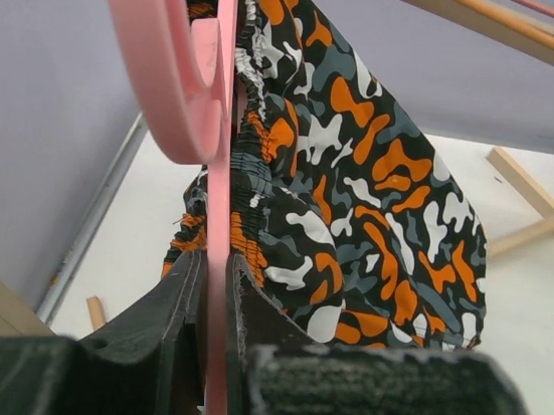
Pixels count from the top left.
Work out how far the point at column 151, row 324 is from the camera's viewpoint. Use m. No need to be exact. 0.08 m from the camera.
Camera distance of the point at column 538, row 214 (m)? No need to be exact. 0.63 m from the camera.
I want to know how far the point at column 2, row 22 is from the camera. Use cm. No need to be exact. I'd say 38 cm.
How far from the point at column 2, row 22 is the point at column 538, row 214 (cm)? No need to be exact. I'd say 68 cm.
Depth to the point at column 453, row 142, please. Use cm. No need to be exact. Close to 70 cm.
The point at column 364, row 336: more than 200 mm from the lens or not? Yes.
